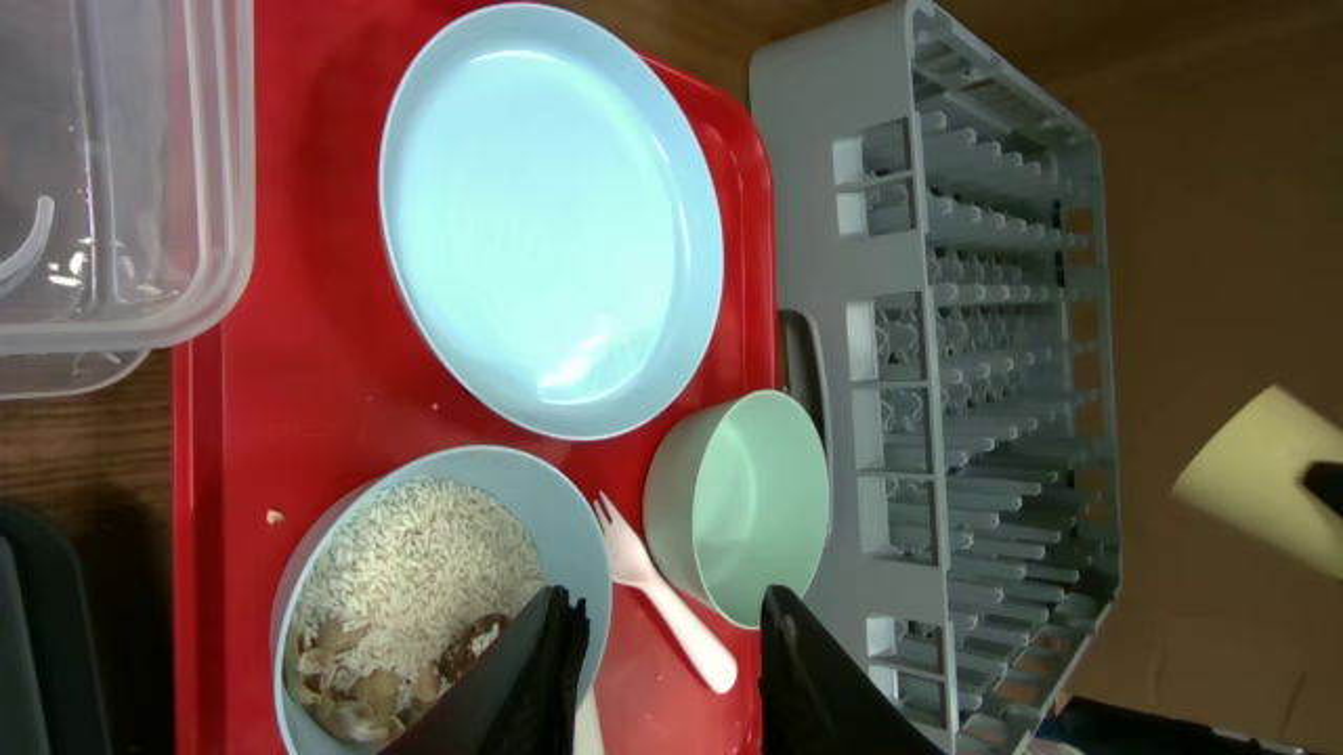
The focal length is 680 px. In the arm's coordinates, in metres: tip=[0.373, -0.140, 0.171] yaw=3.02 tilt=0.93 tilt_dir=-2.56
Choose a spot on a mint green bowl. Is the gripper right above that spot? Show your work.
Mint green bowl: pixel (739, 479)
Where the gripper would land: (274, 511)
Gap right in the picture ≈ 0.244 m
Gap up in the picture ≈ 0.003 m
Picture right, in the arm's axes = (cos(yaw), sin(yaw)) = (cos(3.02), sin(3.02)) = (-0.993, 0.121)
Picture up, in the arm's axes = (-sin(yaw), cos(yaw)) = (-0.121, -0.993)
Move = gap right * picture right + gap up * picture up = 0.244 * (-0.993, 0.121) + 0.003 * (-0.121, -0.993) = (-0.243, 0.027) m
Target = tip + move = (0.373, -0.140) + (-0.243, 0.027) = (0.130, -0.113) m
Distance to move = sqrt((-0.243)^2 + 0.027^2) = 0.244 m
Lined up (within 0.02 m)? 0.244 >= 0.02, so no
